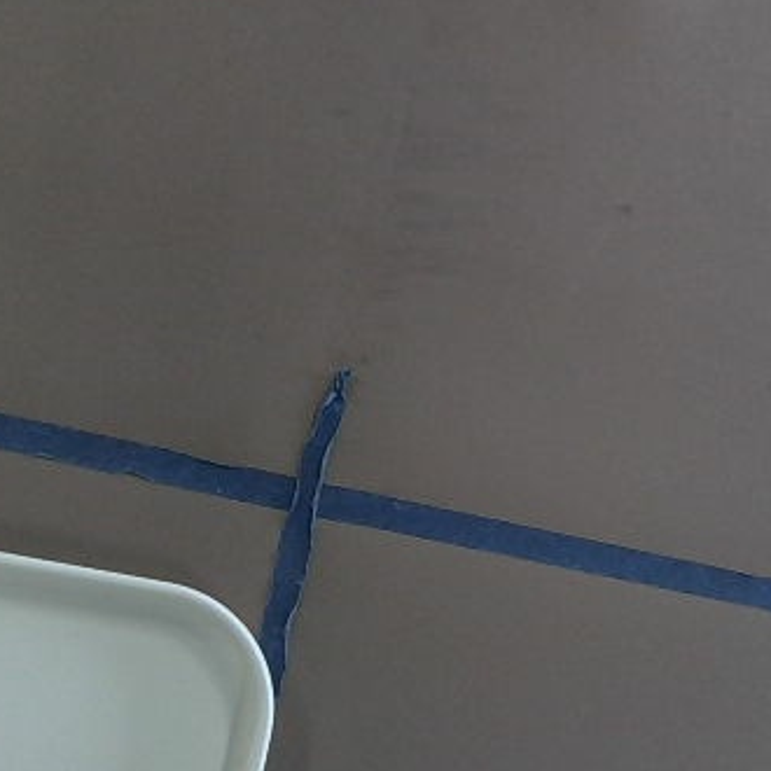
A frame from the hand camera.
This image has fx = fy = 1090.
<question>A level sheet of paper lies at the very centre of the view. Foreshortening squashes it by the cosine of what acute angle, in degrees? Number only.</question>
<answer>13</answer>
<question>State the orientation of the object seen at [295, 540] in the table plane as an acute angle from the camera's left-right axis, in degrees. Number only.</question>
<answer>78</answer>
